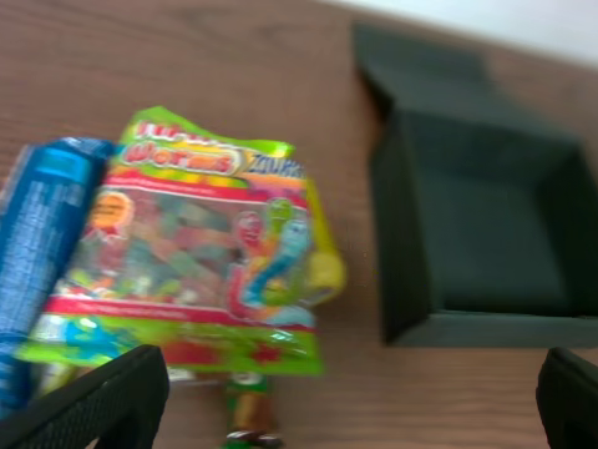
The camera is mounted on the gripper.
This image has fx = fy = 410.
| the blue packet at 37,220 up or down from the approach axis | down |
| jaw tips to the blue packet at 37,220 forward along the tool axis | 12 cm |
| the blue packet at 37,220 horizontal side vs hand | left |
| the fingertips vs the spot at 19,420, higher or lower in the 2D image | higher |
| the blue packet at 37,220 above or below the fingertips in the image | above |
